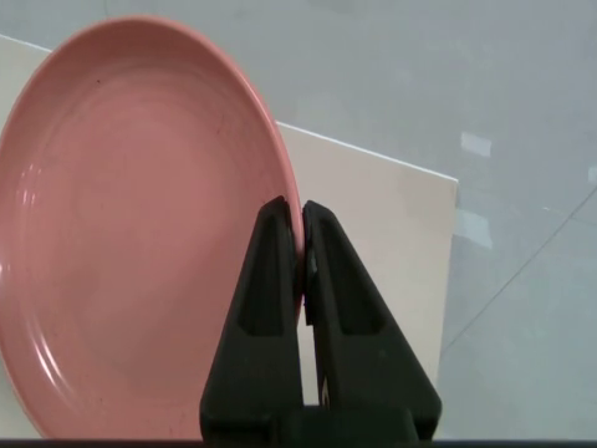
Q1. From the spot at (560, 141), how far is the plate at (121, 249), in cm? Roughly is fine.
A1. 58 centimetres

